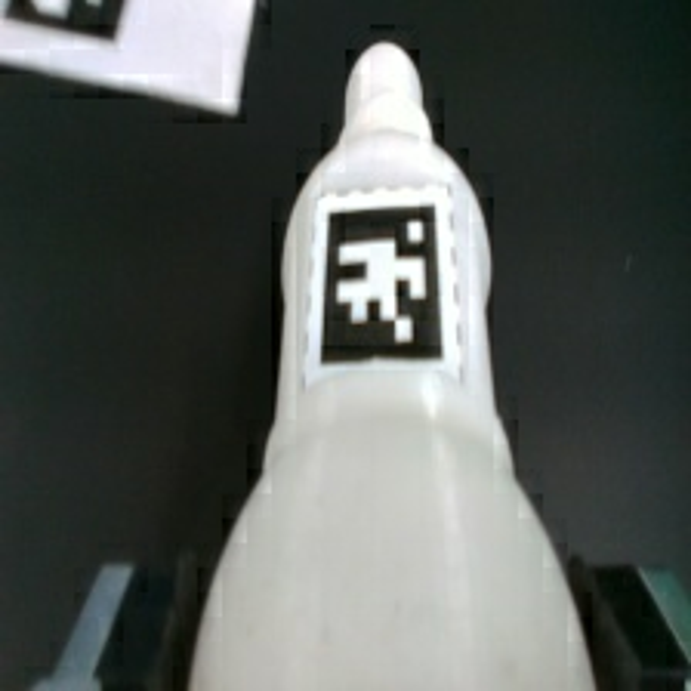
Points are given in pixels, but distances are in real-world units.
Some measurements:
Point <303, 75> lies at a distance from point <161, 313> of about eight centimetres.
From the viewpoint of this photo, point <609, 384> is sixteen centimetres away.
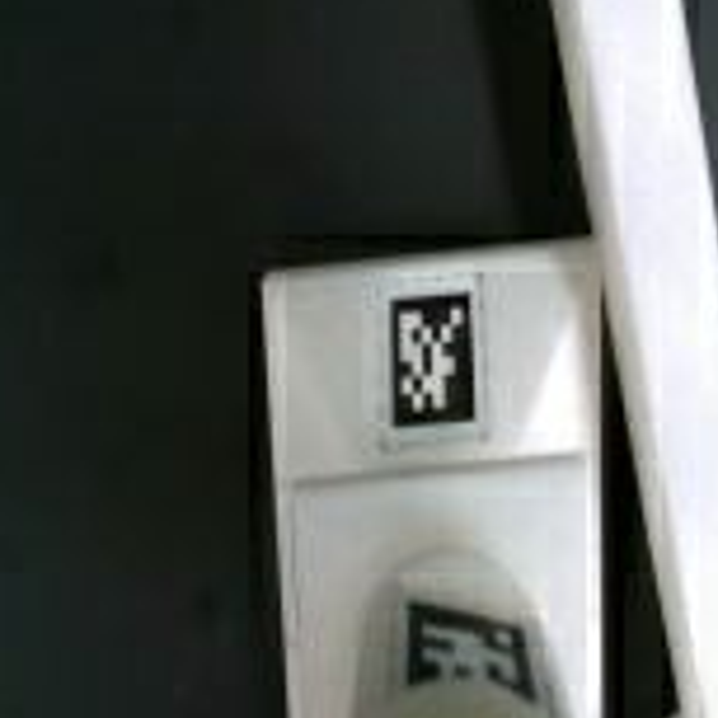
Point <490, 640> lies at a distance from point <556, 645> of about two centimetres.
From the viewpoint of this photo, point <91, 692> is twenty-two centimetres away.
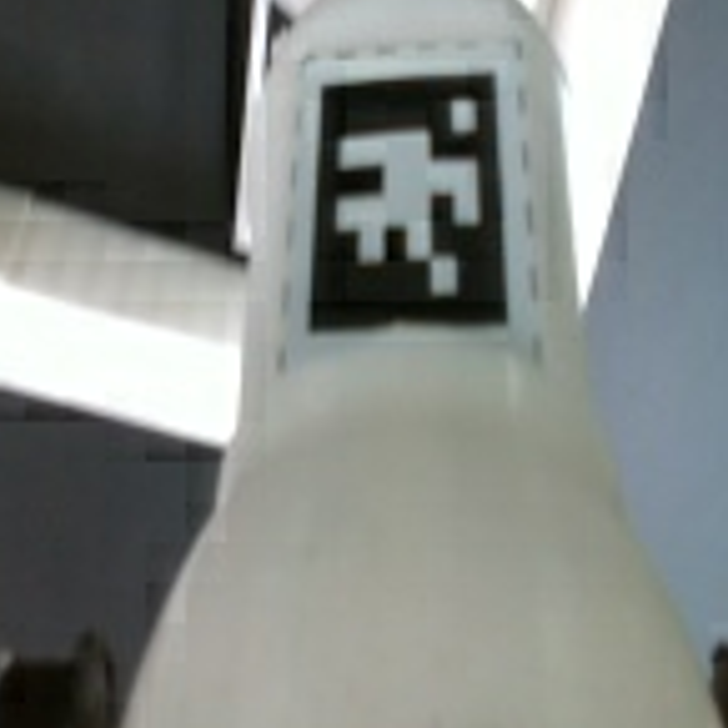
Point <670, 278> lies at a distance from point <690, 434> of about four centimetres.
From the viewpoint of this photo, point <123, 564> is thirty-two centimetres away.
